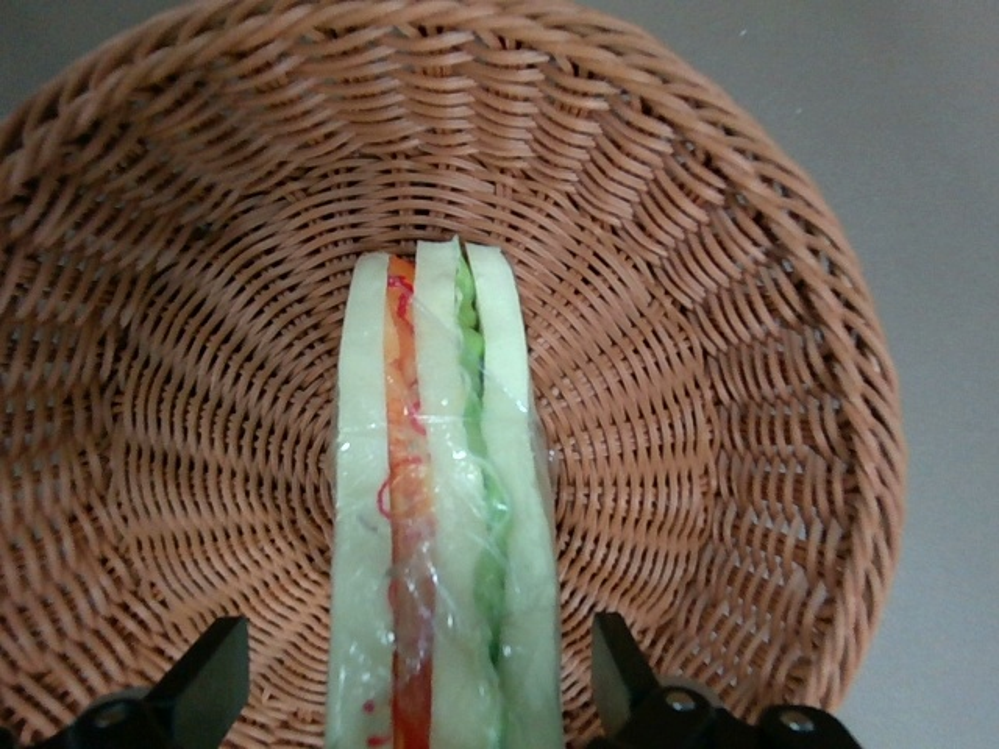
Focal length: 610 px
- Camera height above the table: 22.3cm.
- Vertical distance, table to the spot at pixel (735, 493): 2.4cm.
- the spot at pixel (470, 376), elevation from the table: 7.3cm.
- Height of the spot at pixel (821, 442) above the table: 5.1cm.
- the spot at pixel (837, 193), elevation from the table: 0.0cm.
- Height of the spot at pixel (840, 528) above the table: 5.5cm.
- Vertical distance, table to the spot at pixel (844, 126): 0.0cm.
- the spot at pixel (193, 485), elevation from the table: 1.7cm.
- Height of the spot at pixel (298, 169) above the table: 1.7cm.
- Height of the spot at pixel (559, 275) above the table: 1.7cm.
